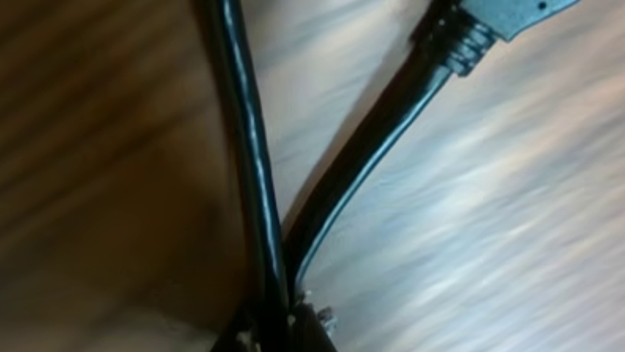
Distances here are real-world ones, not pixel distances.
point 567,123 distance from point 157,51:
69mm.
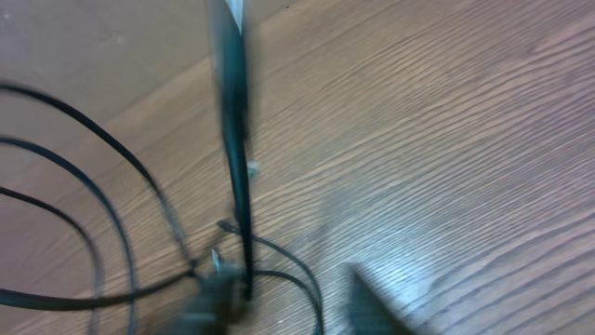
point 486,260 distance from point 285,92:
328mm.
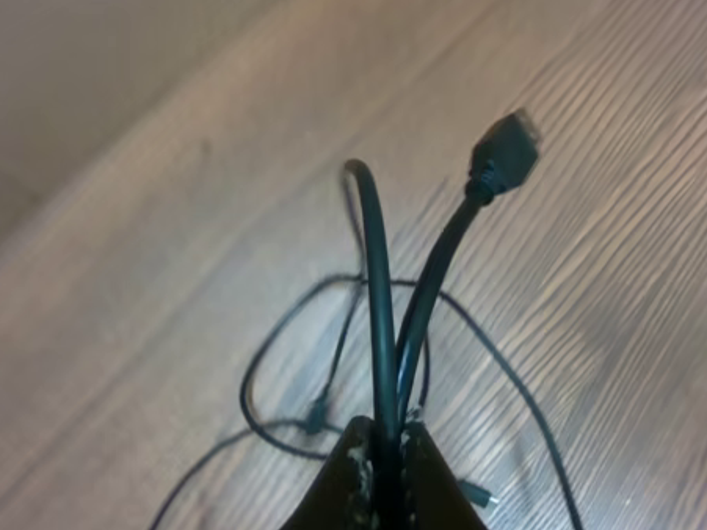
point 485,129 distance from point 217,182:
242mm.
